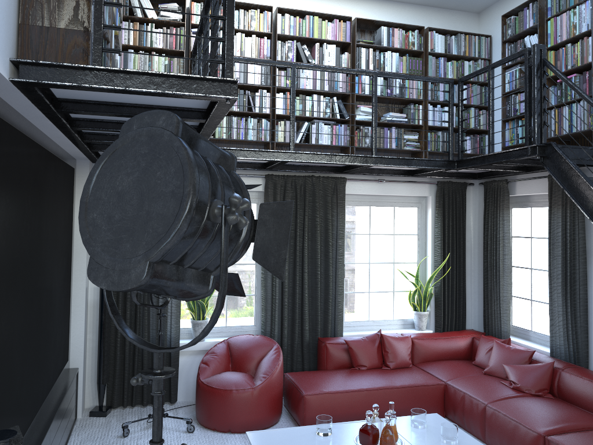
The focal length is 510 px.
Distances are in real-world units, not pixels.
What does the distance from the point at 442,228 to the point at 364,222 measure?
0.92 m

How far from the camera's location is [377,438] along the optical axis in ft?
12.2

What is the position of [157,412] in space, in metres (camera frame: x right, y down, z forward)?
(-0.30, 0.45, 1.09)

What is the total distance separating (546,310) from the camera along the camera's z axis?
5428mm

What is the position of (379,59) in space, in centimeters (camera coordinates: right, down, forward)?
(94, -160, 579)

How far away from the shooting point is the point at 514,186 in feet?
18.9

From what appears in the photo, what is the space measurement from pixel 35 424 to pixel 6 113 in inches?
82.3

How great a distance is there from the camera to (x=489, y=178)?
6.12 m

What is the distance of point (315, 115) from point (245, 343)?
2493 mm

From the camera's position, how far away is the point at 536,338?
5.54 m

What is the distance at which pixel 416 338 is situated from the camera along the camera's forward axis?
5.68 meters

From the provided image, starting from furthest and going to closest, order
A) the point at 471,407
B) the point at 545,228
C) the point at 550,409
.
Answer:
the point at 545,228
the point at 471,407
the point at 550,409

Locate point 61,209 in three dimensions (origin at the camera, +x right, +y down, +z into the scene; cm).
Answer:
(-190, 6, 414)

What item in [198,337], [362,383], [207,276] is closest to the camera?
[198,337]

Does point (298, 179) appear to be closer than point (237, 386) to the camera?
No

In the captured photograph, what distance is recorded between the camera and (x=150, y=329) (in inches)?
204

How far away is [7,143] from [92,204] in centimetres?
179

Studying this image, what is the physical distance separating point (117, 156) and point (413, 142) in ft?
16.8

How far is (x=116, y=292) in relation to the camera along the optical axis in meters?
5.10

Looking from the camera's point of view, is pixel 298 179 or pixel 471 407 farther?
pixel 298 179

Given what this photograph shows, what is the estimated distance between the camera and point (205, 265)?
3.62 feet

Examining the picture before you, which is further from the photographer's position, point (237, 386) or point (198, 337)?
point (237, 386)

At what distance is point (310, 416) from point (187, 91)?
3340mm
